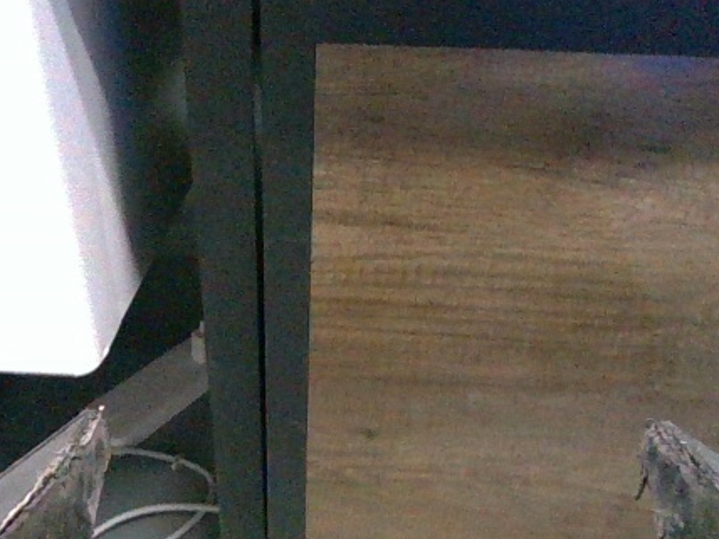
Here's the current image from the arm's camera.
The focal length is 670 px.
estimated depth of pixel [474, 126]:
0.343 m.
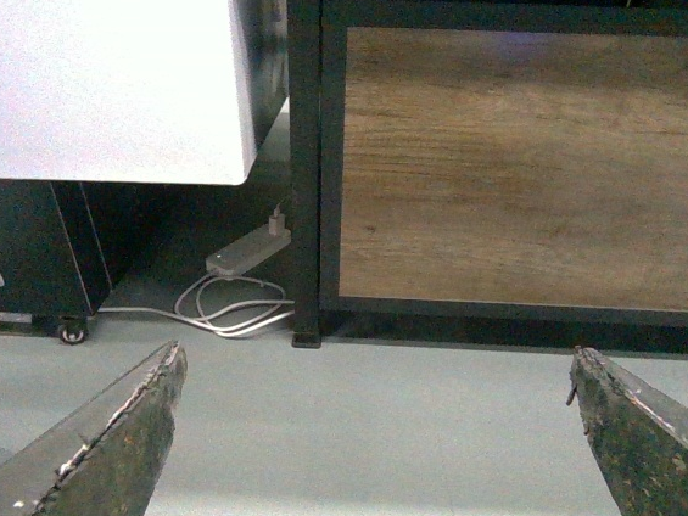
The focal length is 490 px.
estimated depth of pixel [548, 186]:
0.690 m.
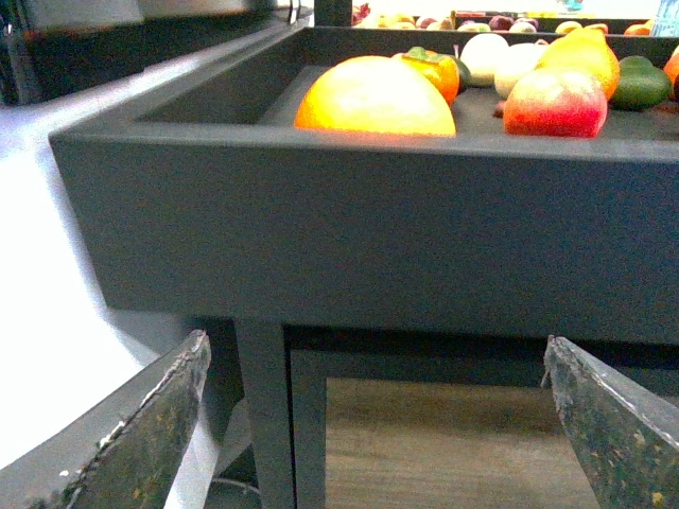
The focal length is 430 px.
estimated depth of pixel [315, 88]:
0.248 m.
